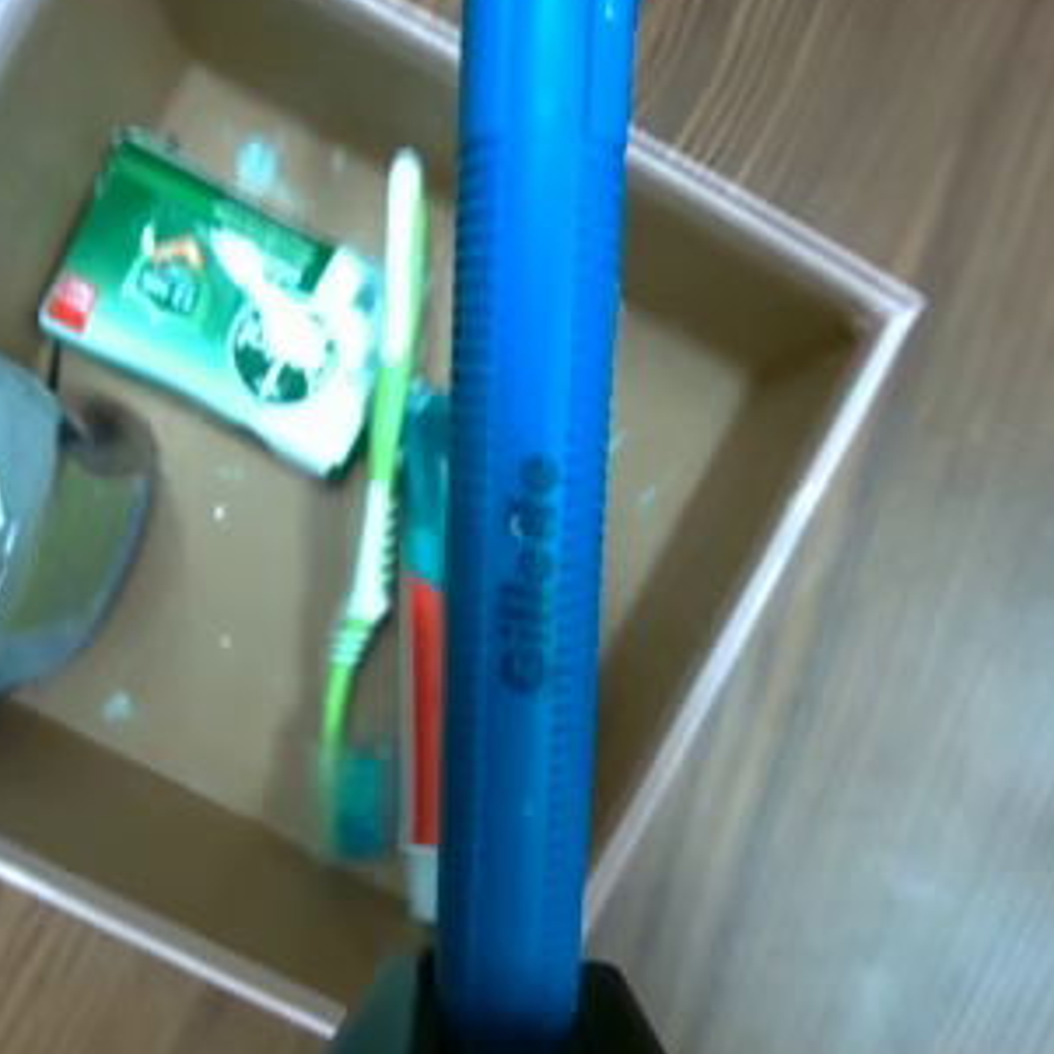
### Could you tell me the width of the green soap box? I need it in inches. A rough figure will do. Reply in plain English.
For the green soap box, the width is 2 inches.

### What is the true length of the green soap box, not its size in pixels? I need it in inches. A rough figure will do. Reply in plain English.
The length of the green soap box is about 3 inches.

### Depth of the green soap box from the viewer? I need it in inches. A rough figure will do. Reply in plain English.
Seen from the camera, the green soap box lies at a depth of 11 inches.

